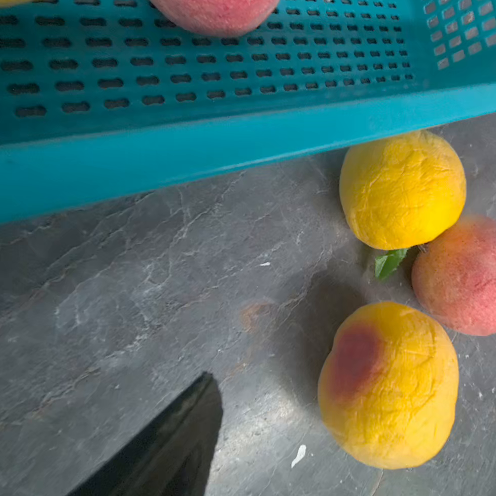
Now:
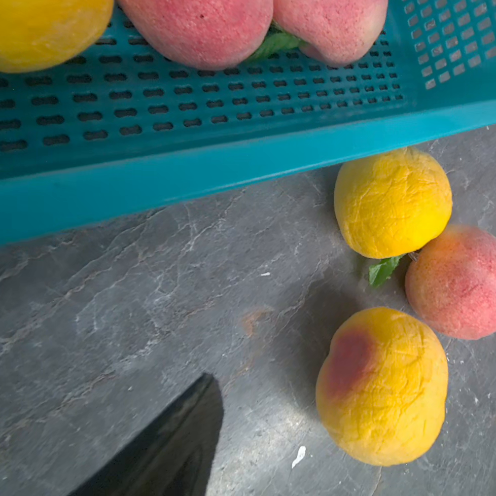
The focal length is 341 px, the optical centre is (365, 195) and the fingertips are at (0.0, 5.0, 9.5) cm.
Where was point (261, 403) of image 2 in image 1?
[260, 401]
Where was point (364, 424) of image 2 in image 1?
[371, 428]
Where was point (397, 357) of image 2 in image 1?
[408, 357]
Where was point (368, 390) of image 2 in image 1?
[376, 392]
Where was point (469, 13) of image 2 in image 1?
out of view
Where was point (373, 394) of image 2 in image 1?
[381, 397]
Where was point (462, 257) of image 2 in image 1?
[475, 250]
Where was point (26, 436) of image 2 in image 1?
out of view
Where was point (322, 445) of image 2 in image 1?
[323, 443]
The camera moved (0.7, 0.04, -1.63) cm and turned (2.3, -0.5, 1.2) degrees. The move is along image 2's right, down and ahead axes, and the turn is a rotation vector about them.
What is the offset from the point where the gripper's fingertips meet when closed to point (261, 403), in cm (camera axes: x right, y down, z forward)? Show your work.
In image 1: (260, 401)
Lens distortion: small
Without the rotation = (260, 401) rotated by (-2.3, 0.5, -1.2) degrees = (265, 422)
Disparity in y = 422 - 403 = 19 px
Pixels from centre = 422 - 195 = 227 px
Depth = (focal length · move down - pixels from centre · move ahead) / disparity = (341 · 0.04 - 227 · (-1.63)) / 19 = (13.64 - (-370.01)) / 19 = 383.65 / 19 = 20.2 cm
Right of the camera ≈ -6.2 cm
Down from the camera ≈ 11.6 cm
From the fingertips = (right, down, depth) - fingertips = (-6.2, 11.6, 20.2) - (0.0, 5.0, 9.5) = (-6.2, 6.6, 10.7) cm
Between the fingers? no
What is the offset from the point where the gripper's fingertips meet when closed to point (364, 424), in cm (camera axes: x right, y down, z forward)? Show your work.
In image 1: (371, 428)
Lens distortion: small
Without the rotation = (371, 428) rotated by (-2.3, 0.5, -1.2) degrees = (379, 449)
Disparity in y = 449 - 424 = 25 px
Pixels from centre = 449 - 195 = 254 px
Depth = (focal length · move down - pixels from centre · move ahead) / disparity = (341 · 0.04 - 254 · (-1.63)) / 25 = (13.64 - (-414.02)) / 25 = 427.66 / 25 = 17.1 cm
Right of the camera ≈ 0.0 cm
Down from the camera ≈ 10.8 cm
From the fingertips = (right, down, depth) - fingertips = (0.0, 10.8, 17.1) - (0.0, 5.0, 9.5) = (0.0, 5.8, 7.6) cm
Between the fingers? no
